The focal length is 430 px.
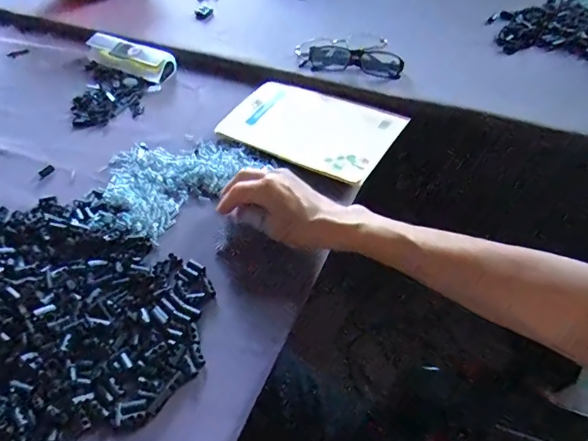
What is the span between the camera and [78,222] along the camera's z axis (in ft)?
1.502

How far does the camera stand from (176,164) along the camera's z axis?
0.512 meters

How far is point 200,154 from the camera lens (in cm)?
52.8

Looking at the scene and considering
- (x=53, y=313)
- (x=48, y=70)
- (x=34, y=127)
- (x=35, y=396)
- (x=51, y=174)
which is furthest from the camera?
(x=48, y=70)

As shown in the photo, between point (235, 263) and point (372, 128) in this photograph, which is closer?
point (235, 263)

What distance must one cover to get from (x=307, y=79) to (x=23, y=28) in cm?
58.7

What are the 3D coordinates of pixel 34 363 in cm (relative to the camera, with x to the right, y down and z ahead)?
(-21.4, 11.8, 35.1)

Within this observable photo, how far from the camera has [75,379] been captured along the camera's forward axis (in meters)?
0.345

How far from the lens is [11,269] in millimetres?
405

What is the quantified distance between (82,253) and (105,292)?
0.189 ft

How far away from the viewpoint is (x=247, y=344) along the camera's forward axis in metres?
0.357

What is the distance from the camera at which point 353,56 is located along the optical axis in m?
0.598

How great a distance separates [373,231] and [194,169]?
24.0cm

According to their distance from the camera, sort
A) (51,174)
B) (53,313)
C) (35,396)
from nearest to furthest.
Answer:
(35,396), (53,313), (51,174)

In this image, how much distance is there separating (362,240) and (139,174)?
0.283 meters

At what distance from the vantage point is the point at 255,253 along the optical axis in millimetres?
420

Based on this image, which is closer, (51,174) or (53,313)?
(53,313)

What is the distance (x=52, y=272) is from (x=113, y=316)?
8.6 cm

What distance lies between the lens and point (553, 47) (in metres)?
0.627

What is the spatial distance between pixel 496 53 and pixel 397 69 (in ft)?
0.594

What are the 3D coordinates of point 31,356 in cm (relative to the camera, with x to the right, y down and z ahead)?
(-21.8, 11.3, 35.4)

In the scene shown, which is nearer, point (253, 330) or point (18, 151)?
point (253, 330)

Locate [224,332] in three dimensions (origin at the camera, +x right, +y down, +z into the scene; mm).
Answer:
(-60, 97, 369)
